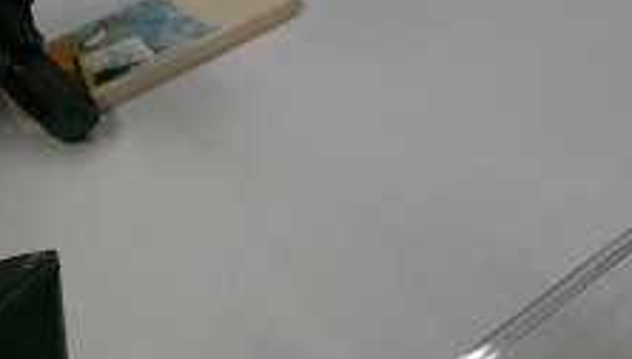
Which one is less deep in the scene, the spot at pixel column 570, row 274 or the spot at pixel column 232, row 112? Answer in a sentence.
Of the spot at pixel column 570, row 274 and the spot at pixel column 232, row 112, the camera is closer to the spot at pixel column 570, row 274.
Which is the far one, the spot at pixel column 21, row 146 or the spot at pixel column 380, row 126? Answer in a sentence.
Comparing how far the spot at pixel column 21, row 146 and the spot at pixel column 380, row 126 are from the camera, the farther is the spot at pixel column 21, row 146.
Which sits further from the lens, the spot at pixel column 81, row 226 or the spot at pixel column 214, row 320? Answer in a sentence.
Ranking the spot at pixel column 214, row 320 and the spot at pixel column 81, row 226 by depth, the farther comes out as the spot at pixel column 81, row 226.
